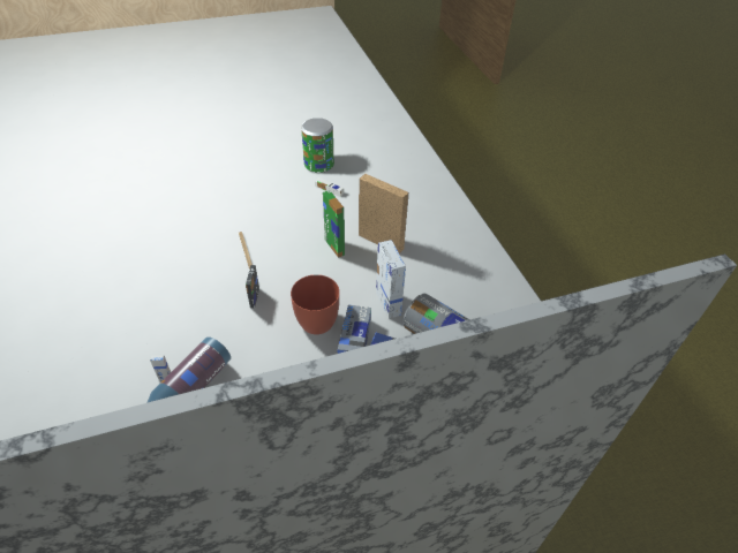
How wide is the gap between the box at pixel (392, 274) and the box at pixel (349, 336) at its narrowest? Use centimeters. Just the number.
3.2
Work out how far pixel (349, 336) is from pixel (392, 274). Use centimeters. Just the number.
13.1
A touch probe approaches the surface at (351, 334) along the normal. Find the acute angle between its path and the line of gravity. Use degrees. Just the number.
0
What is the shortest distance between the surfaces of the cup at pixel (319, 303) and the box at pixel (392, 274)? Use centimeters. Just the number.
8.5
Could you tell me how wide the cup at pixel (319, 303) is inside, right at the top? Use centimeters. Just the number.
8.3
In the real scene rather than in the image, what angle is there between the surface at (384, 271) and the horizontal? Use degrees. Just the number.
90
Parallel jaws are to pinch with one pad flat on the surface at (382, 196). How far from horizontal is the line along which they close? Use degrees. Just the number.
1
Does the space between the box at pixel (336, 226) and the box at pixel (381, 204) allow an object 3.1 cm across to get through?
yes
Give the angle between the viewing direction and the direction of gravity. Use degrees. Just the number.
44
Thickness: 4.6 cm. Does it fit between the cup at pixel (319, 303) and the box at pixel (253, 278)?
yes
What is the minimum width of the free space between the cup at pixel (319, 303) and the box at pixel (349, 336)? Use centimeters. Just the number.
1.4
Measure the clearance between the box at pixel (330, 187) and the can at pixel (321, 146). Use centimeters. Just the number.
3.7
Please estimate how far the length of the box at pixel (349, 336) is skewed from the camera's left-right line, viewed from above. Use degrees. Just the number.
81
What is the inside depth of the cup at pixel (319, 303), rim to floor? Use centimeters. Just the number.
7.9
